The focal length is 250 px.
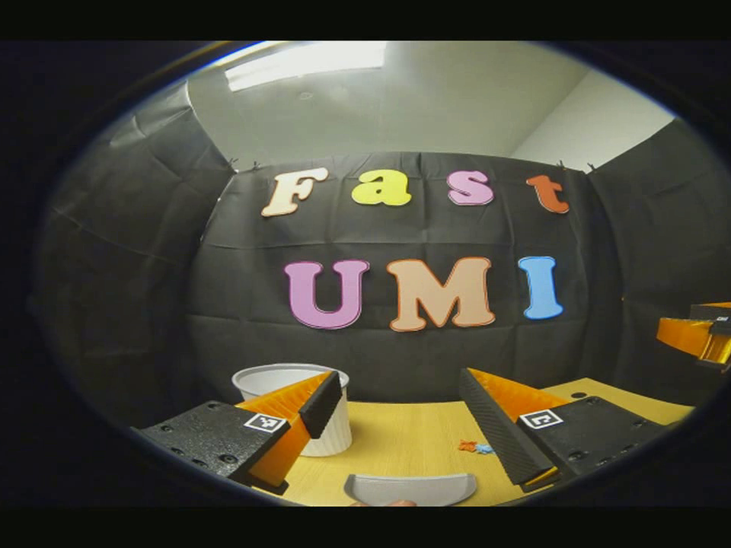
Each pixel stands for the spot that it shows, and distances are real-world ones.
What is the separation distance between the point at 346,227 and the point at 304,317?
0.317 m

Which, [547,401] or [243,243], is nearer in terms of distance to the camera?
[547,401]

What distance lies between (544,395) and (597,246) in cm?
88.8

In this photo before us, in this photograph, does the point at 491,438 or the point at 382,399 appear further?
the point at 382,399

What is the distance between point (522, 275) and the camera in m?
0.602

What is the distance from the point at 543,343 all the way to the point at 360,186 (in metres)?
0.798

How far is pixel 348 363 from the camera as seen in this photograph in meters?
0.628

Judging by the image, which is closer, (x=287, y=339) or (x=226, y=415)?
(x=226, y=415)

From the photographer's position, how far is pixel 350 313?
2.142 ft

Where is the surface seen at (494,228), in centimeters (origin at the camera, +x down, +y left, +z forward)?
(-15.8, -38.1, 64.2)

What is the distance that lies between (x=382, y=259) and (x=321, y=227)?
0.724 ft

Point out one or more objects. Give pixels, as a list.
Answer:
- grey plastic dustpan (410, 487)
- white ribbed plastic bin (333, 434)

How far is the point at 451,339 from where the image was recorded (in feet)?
1.965

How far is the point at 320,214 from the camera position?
2.390ft

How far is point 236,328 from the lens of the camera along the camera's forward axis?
26.98 inches

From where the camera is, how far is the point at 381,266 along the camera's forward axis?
0.664m

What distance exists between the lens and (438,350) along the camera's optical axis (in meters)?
0.601

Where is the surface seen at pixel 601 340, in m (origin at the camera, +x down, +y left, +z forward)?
(0.256, -0.779, 0.495)
